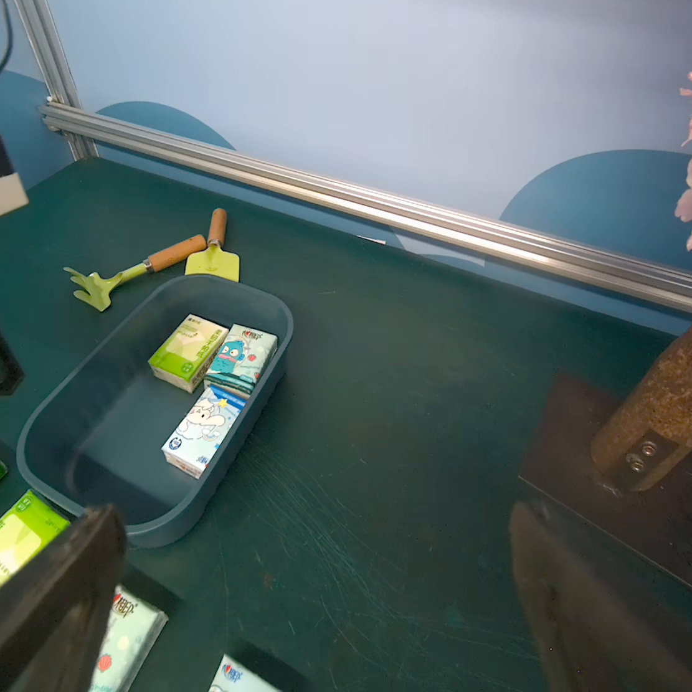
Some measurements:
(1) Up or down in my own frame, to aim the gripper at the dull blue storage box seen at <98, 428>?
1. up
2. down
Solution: 2
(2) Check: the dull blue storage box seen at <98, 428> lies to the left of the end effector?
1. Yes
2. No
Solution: 1
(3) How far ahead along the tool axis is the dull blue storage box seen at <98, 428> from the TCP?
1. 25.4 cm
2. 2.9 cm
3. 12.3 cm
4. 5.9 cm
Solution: 1
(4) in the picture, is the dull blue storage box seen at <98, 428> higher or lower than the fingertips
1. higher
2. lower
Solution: 1
